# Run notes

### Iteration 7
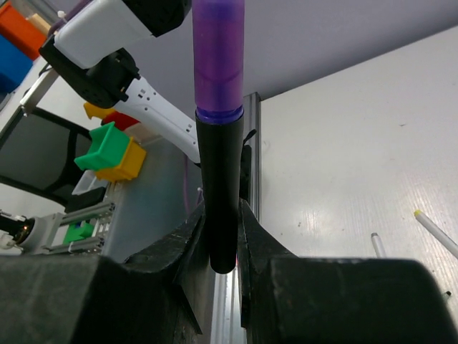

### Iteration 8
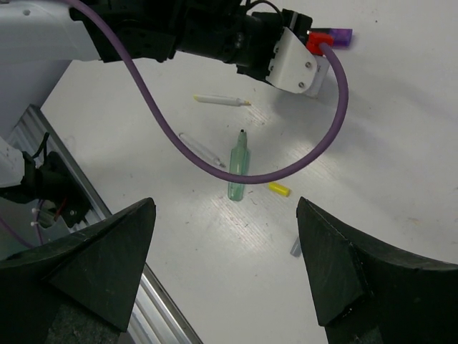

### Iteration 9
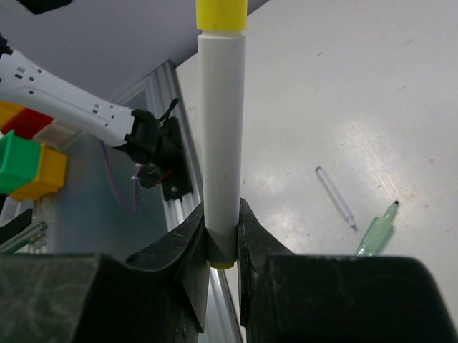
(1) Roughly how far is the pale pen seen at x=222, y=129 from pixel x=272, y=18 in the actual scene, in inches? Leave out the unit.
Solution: 25.0
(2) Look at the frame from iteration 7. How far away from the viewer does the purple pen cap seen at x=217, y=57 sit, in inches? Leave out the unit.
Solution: 3.1
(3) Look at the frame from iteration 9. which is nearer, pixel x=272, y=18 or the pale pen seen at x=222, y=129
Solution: pale pen seen at x=222, y=129
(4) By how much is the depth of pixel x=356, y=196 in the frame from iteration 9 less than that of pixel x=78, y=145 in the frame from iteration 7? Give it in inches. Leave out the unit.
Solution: 42.8
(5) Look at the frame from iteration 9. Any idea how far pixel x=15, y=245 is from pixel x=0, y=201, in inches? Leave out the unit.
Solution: 21.6
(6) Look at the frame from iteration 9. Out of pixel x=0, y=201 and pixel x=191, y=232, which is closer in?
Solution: pixel x=191, y=232
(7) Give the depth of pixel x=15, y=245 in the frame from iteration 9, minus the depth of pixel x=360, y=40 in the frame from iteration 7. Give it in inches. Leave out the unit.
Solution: 5.4
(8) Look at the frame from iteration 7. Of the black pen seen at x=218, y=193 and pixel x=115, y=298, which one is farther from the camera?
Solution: black pen seen at x=218, y=193
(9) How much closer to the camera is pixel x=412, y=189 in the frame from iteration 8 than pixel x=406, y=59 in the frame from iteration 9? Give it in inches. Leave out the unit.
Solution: 3.7
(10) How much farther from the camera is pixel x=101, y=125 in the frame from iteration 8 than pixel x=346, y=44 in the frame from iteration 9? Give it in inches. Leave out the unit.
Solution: 4.5
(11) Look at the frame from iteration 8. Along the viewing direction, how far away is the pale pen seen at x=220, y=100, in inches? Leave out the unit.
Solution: 19.6
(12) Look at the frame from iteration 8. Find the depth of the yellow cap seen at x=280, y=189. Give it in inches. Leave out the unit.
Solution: 16.5
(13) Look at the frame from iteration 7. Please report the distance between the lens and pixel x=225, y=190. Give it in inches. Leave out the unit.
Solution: 4.2
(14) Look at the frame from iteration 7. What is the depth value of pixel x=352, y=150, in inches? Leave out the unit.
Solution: 22.8
